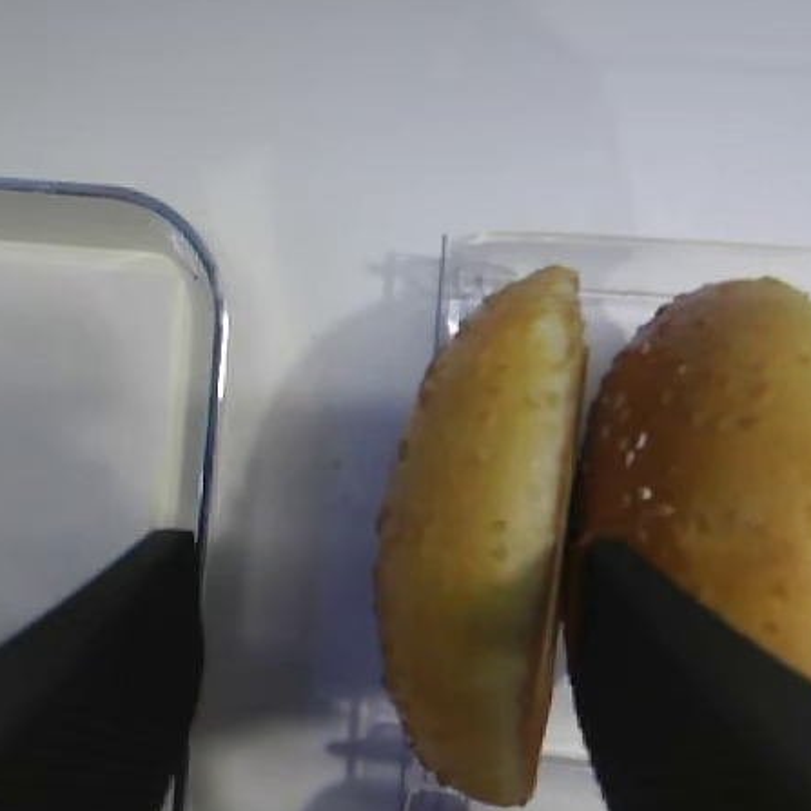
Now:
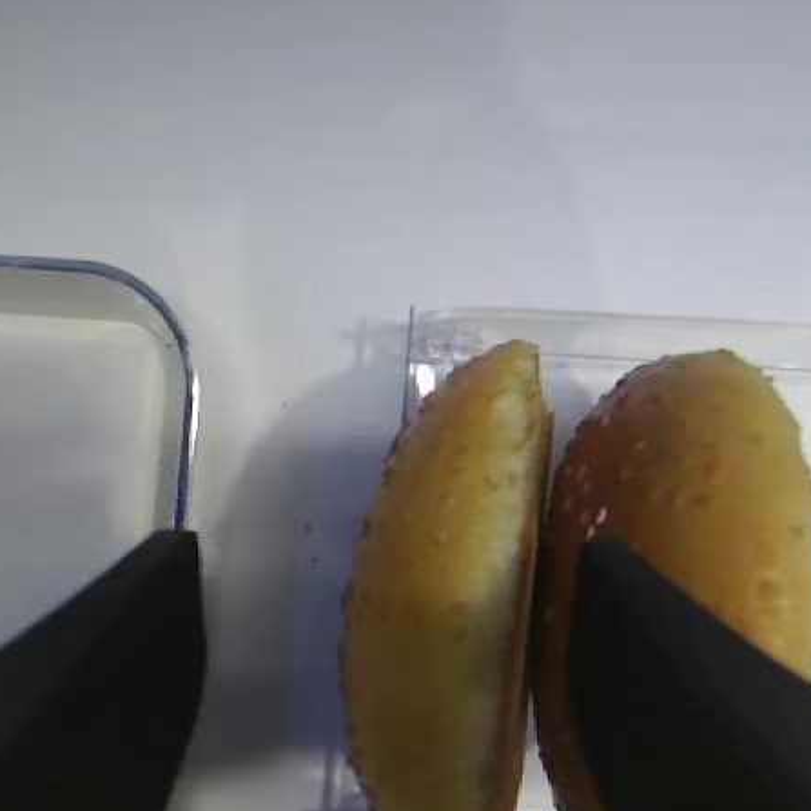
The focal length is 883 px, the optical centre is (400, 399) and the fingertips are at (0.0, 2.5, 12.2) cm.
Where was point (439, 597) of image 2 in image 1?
[478, 516]
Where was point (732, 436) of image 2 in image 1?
[779, 358]
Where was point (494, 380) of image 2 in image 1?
[533, 302]
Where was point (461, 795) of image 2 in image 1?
[498, 707]
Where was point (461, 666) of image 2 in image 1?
[500, 584]
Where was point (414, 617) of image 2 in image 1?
[452, 536]
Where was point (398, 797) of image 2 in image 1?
[432, 713]
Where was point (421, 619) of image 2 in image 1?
[460, 538]
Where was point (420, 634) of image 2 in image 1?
[458, 553]
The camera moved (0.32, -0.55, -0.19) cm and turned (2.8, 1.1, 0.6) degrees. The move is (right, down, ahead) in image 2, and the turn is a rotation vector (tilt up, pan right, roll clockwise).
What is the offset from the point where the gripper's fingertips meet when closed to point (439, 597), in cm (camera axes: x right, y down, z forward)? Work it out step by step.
Match in image 1: (478, 516)
Lens distortion: small
Without the rotation = (478, 516) rotated by (-2.8, -1.1, -0.6) degrees = (463, 559)
Shift in y = 559 - 597 = -38 px
Pixels from centre = 559 - 399 = 160 px
Depth = (focal length * move down - pixels from centre * move ahead) / shift = (883 * (-0.55) - 160 * (-0.19)) / (-38) = (-485.65 - (-30.4)) / (-38) = -455.25 / (-38) = 12.0 cm
Right of the camera = (x - centre x) * depth / focal length = (439 - 400) * 12.0 / 883 = 0.5 cm
Down from the camera = (y - centre y) * depth / focal length = (597 - 399) * 12.0 / 883 = 2.7 cm
From the fingertips = (right, down, depth) - fingertips = (0.5, 2.7, 12.0) - (0.0, 2.5, 12.2) = (0.5, 0.2, -0.2) cm
Would the fingertips close on that exact spot? yes
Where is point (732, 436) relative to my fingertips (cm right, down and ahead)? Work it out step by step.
Match in image 1: (779, 358)
Lens distortion: small
Without the rotation = (779, 358) rotated by (-2.8, -1.1, -0.6) degrees = (758, 397)
Shift in y = 397 - 436 = -39 px
Pixels from centre = 397 - 399 = -2 px
Depth = (focal length * move down - pixels from centre * move ahead) / shift = (883 * (-0.55) - (-2) * (-0.19)) / (-39) = (-485.65 - 0.38) / (-39) = -486.03 / (-39) = 12.5 cm
Right of the camera = (x - centre x) * depth / focal length = (732 - 400) * 12.5 / 883 = 4.7 cm
Down from the camera = (y - centre y) * depth / focal length = (436 - 399) * 12.5 / 883 = 0.5 cm
From the fingertips = (right, down, depth) - fingertips = (4.7, 0.5, 12.5) - (0.0, 2.5, 12.2) = (4.7, -2.0, 0.3) cm
Would the fingertips close on that exact spot? no
